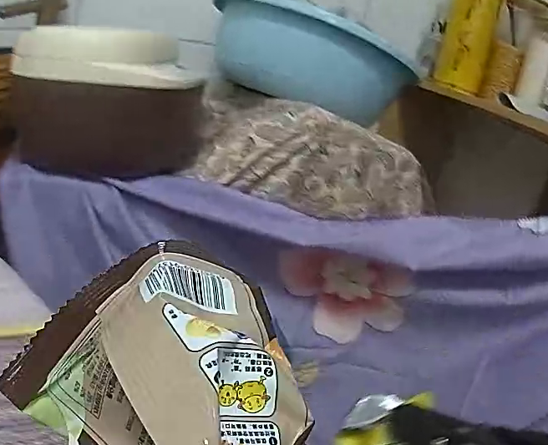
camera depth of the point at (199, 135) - 27.8 in
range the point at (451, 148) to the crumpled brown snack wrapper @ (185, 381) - 44.7 in
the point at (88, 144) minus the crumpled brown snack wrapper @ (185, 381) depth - 18.3 in
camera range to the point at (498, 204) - 38.5 in
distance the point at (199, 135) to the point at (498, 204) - 24.4 in
